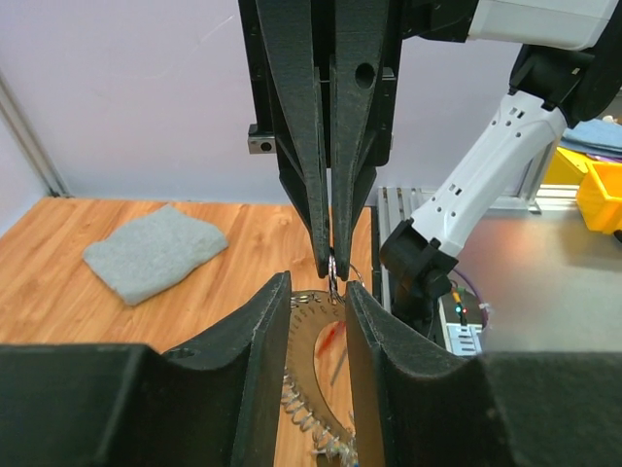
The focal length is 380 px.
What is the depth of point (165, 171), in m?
0.812
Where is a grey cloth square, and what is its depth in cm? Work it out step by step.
Pixel: (152, 252)
Opposite edges: (104, 282), (203, 221)
Size in pixels = √((203 − 104)² + (282 − 221)²) = 116 px
Actual size ≈ 18.8 cm
Depth = focal length × actual size / size in pixels = 380 × 18.8 / 116 = 61.6 cm
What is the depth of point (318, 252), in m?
0.155
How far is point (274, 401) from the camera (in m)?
0.103
